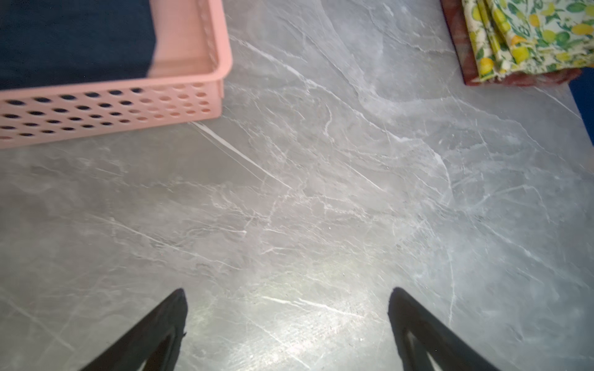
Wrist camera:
the cloth located at (x=66, y=41) left-right relation to gripper = left
Fingers up or down in cam image for the cloth located at (x=66, y=41) = up
offset from gripper axis to the pink basket located at (x=48, y=113) (inches; positive means right and down) = (-7.3, -2.3)
jaw tips to the pink basket located at (x=48, y=113) forward along the gripper's pointing direction (inches) = 4.2
